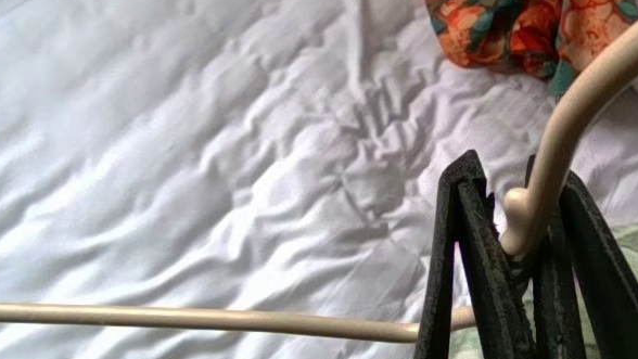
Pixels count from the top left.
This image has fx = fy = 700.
Measured from the camera, point <155, 136> is 73.0 cm away.
Between point <436, 53> and point <179, 347>, the distance is 43.4 cm.
The depth of point <253, 111> exceeds that of point <179, 347> by 12.5 cm.
